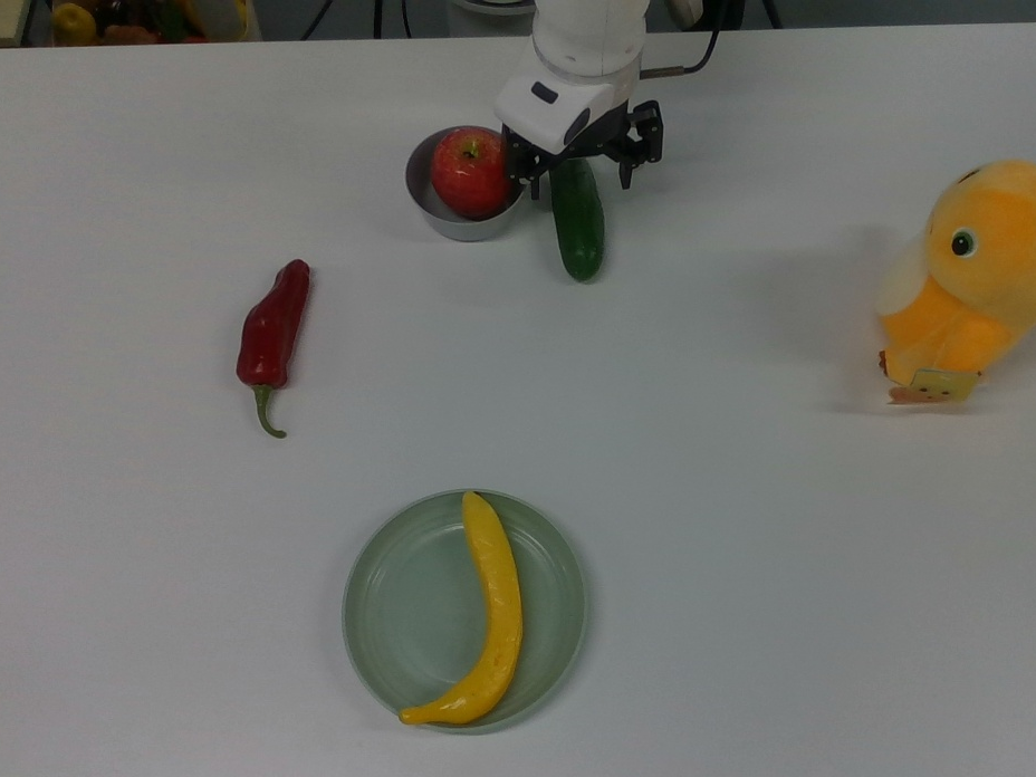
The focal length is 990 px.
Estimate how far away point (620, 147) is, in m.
0.909
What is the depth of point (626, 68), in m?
0.770
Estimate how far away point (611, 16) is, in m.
0.703
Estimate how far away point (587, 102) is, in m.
0.769
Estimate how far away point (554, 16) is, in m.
0.713
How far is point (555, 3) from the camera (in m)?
0.703
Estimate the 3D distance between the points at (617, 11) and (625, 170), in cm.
25.3
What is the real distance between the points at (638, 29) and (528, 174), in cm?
21.1
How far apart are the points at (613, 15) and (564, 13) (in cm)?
3.5
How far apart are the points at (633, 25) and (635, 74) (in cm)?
6.1
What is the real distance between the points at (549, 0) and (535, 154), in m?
0.233
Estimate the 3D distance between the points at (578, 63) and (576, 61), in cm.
0.2
